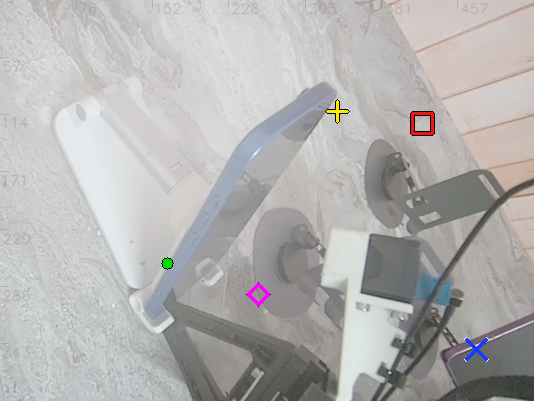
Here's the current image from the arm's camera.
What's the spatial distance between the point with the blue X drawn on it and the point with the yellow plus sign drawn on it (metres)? About 0.238 m
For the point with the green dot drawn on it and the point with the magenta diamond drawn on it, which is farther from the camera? The point with the magenta diamond drawn on it
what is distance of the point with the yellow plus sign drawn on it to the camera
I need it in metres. About 0.484 m
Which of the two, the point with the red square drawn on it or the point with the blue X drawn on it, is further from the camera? The point with the red square drawn on it
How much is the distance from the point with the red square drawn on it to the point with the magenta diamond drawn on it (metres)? About 0.343 m
